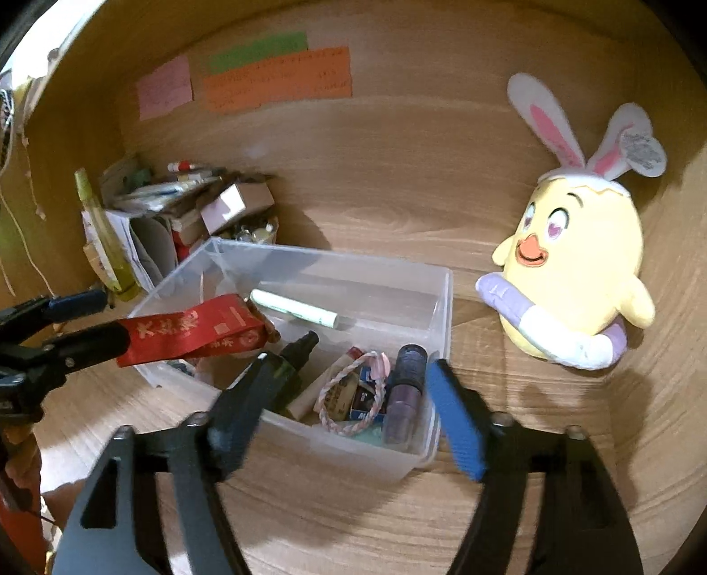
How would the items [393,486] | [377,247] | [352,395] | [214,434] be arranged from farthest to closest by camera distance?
[377,247], [352,395], [393,486], [214,434]

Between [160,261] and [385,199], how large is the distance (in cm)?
30.4

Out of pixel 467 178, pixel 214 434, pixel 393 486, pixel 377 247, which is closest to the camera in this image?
pixel 214 434

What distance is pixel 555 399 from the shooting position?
0.191 m

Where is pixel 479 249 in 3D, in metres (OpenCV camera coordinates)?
(0.160, -0.048, 0.324)

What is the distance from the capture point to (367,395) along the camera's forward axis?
20.0 cm

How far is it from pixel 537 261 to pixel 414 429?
161mm

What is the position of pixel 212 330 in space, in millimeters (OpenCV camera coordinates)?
(-108, 32, 193)

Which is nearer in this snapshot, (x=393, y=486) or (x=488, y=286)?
(x=393, y=486)

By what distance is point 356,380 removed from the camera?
0.211 metres

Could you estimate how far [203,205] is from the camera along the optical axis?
0.968 ft

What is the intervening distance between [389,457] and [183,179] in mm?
403

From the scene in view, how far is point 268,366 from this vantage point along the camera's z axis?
3.81 inches

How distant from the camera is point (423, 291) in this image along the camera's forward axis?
0.803ft

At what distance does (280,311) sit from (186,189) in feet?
0.611

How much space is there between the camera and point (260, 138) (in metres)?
0.312

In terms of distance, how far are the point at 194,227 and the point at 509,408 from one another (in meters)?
0.413

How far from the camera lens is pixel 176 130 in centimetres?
32.2

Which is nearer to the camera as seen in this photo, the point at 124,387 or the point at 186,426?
the point at 186,426

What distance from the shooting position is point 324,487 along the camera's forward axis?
0.518 ft

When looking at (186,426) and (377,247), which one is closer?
(186,426)

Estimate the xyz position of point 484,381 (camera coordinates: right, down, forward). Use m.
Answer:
(0.118, 0.083, 0.220)

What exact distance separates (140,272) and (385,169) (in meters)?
0.349
